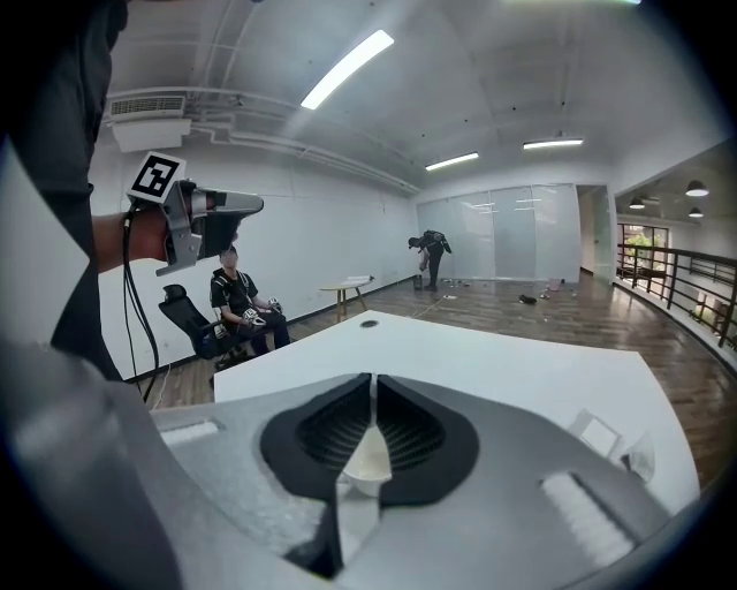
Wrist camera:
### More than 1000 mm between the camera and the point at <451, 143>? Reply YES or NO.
YES

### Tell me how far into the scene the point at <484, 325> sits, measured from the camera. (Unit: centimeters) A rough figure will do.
~177 cm

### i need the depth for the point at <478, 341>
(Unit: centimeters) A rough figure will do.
~37 cm

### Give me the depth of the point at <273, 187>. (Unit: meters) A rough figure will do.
~2.06 m

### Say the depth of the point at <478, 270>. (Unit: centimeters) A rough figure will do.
~394 cm

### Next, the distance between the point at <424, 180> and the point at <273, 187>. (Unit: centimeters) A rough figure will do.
~380 cm

